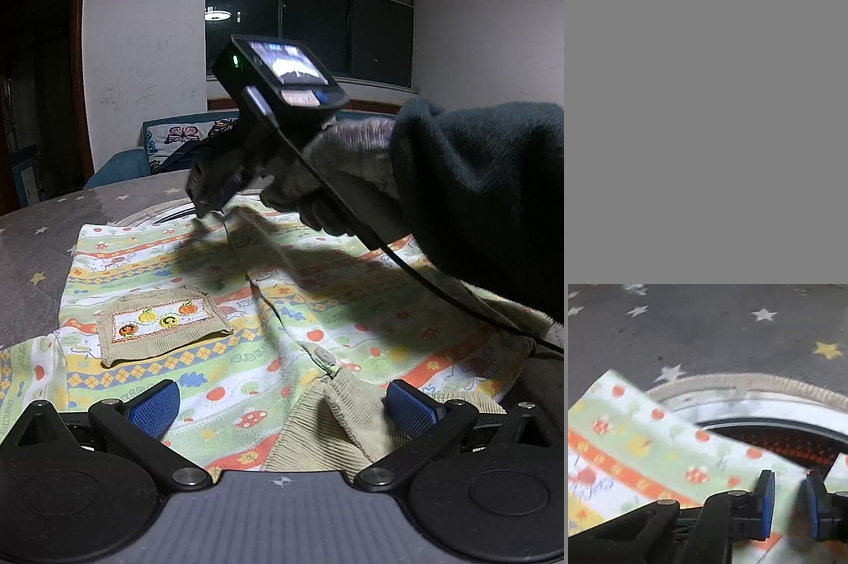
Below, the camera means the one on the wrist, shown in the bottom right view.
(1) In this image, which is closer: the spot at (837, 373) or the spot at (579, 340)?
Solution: the spot at (837, 373)
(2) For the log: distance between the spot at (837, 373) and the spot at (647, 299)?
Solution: about 9.1in
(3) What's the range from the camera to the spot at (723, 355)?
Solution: about 9.8in
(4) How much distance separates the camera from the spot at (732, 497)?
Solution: about 3.9in
